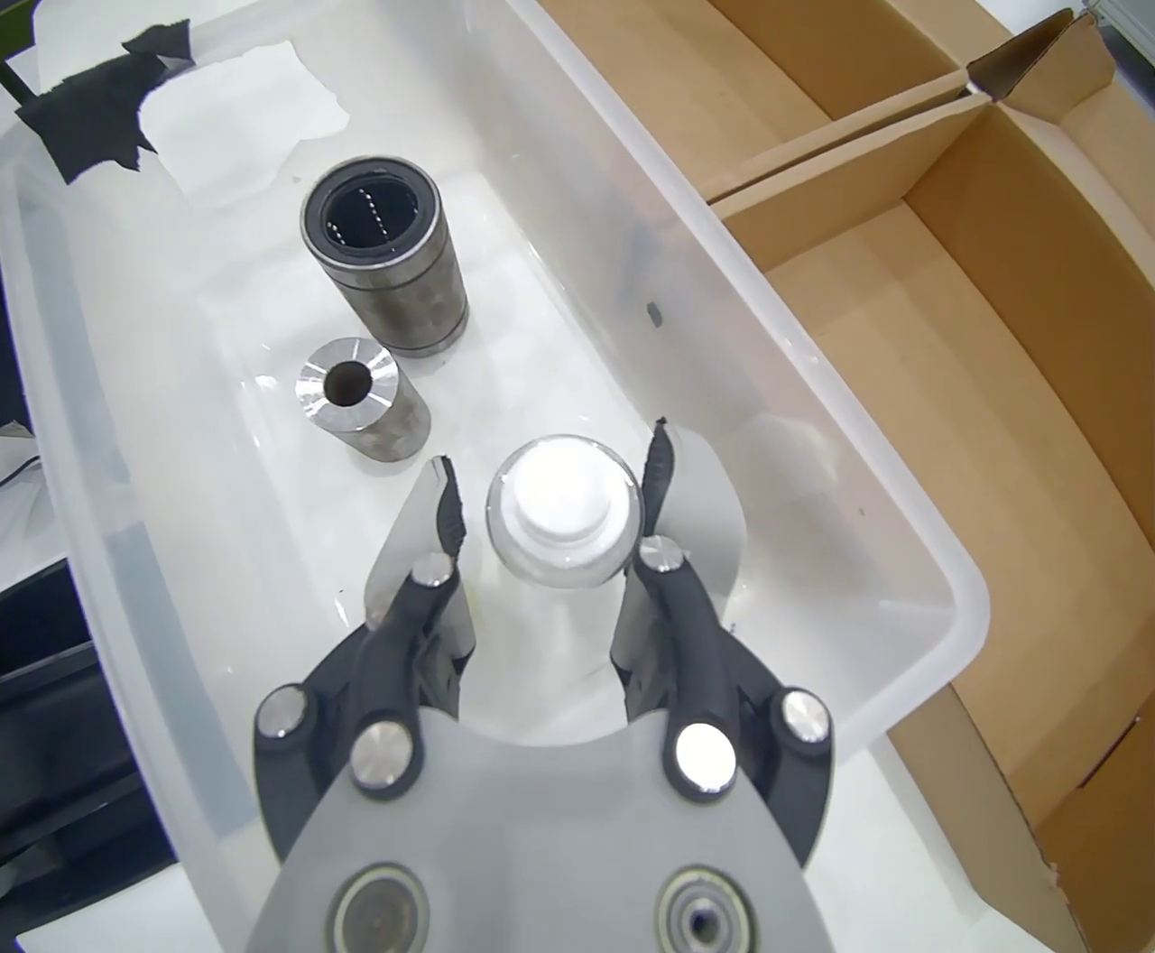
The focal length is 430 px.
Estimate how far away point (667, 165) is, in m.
0.13
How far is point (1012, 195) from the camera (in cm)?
19.6
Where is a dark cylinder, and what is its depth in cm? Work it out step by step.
Location: (374, 226)
Edges: (342, 292), (445, 217)
Apparent size = sqrt((445 - 342)^2 + (292 - 217)^2) = 127 px
Physical size ≈ 4.8 cm
Depth = focal length * physical size / apparent size = 430 * 4.8 / 127 = 16.3 cm
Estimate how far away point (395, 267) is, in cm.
14.9
